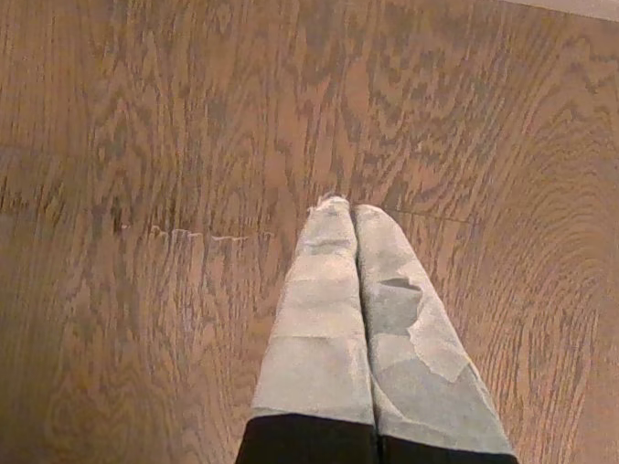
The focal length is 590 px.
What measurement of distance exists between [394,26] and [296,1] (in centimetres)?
9.7

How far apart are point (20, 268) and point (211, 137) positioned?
8.82 inches

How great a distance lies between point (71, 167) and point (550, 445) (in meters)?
0.547

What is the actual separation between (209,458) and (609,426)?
40.2 centimetres

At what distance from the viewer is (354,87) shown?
57.9 cm

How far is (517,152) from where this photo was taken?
0.587 meters

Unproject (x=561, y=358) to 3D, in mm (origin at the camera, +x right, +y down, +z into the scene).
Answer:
(251, 127, 590)

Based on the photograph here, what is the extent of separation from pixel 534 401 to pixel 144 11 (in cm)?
54.1

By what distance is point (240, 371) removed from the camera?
1.876 ft

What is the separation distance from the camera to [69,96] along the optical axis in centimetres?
56.5

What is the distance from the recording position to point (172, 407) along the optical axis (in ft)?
1.867

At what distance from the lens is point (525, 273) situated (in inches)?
23.14

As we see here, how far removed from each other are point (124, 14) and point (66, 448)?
42.6 cm

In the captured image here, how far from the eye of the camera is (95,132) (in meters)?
0.567

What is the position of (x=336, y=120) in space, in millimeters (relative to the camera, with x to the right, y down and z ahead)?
(26, -108, 578)

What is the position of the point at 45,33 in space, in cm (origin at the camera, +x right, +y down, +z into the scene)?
(-25.4, -19.0, 56.4)

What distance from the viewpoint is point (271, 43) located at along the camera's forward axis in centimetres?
57.5

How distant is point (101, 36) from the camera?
567mm
